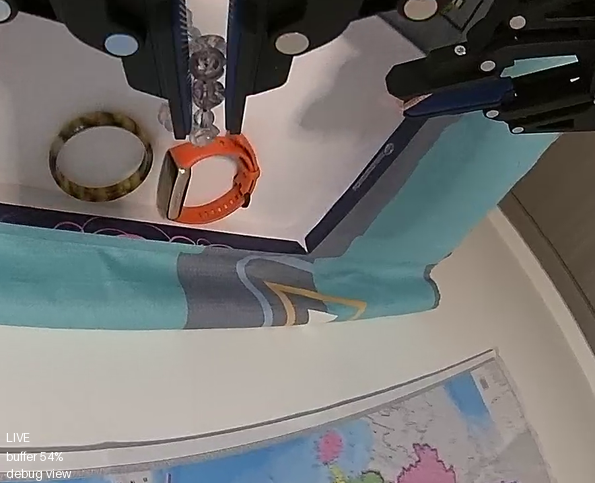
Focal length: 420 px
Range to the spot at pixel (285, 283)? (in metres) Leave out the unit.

0.431

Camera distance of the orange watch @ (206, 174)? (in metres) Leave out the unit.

0.267

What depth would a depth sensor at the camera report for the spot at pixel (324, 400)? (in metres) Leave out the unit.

0.386

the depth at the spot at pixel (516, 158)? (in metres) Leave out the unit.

0.452

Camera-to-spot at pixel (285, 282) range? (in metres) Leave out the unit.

0.432

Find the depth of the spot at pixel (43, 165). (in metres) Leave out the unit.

0.202

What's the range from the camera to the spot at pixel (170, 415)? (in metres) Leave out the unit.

0.280

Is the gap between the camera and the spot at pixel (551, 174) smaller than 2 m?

yes

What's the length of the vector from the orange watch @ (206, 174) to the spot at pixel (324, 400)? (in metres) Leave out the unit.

0.250

